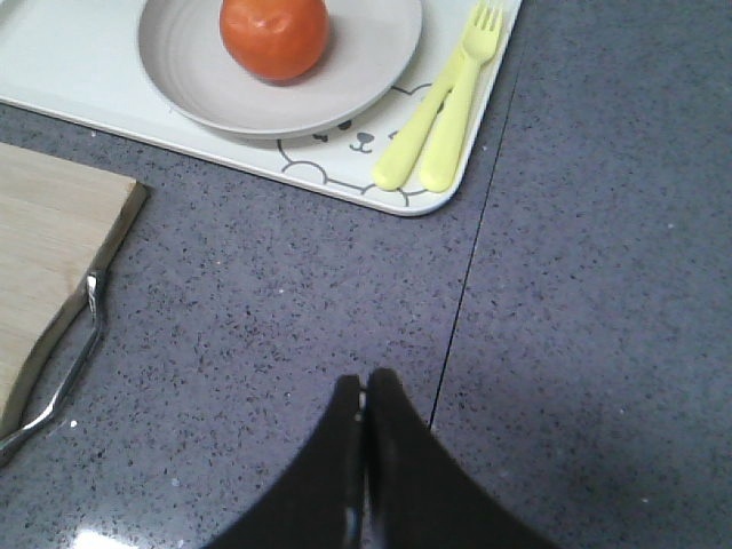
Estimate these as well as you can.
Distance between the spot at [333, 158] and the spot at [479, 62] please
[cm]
Estimated: 12.3 centimeters.
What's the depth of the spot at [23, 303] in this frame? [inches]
The depth is 12.9 inches.
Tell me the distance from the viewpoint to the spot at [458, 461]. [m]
0.296 meters or so.
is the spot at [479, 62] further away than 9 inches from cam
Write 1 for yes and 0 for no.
1
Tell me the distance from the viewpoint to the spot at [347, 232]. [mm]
Maybe 356 millimeters.
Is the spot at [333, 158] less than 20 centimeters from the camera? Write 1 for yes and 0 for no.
0
